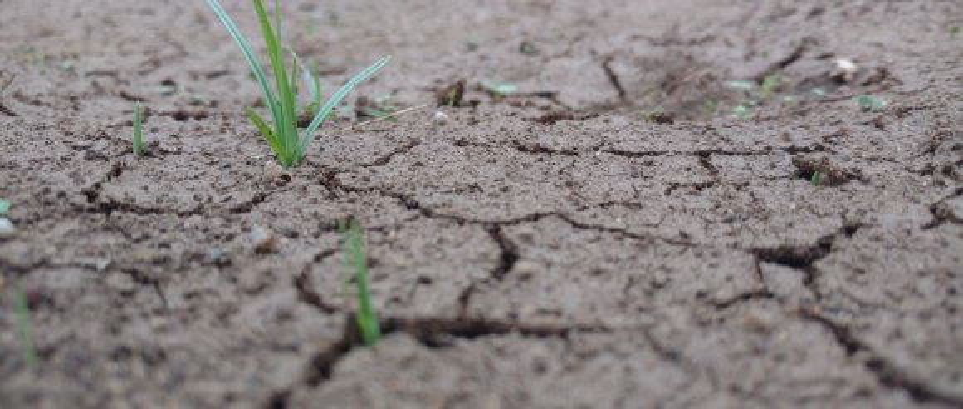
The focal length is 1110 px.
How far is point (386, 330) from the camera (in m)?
0.44
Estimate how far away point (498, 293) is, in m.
0.45
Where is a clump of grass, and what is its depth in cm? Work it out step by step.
Position in the image: (361, 281)
Edge pixels: (351, 221), (372, 344)
Size in pixels = √((372 - 351)² + (344 - 221)²) = 125 px
Real size ≈ 4.8 cm
Depth = focal length · real size / size in pixels = 1110 · 4.8 / 125 = 42.6 cm
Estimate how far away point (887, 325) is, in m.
0.43
